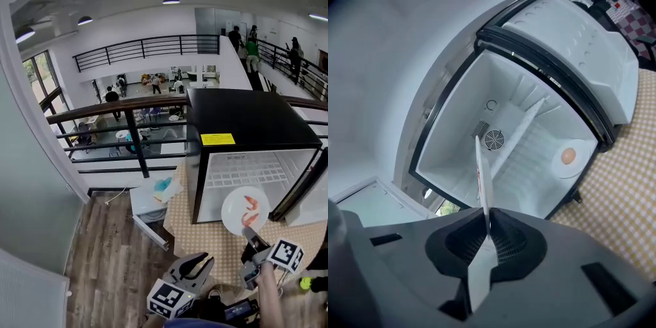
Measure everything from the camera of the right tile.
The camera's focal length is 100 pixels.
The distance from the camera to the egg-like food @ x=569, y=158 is eleven inches.
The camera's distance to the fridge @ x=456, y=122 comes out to eleven inches.
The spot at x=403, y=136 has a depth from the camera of forty-one inches.
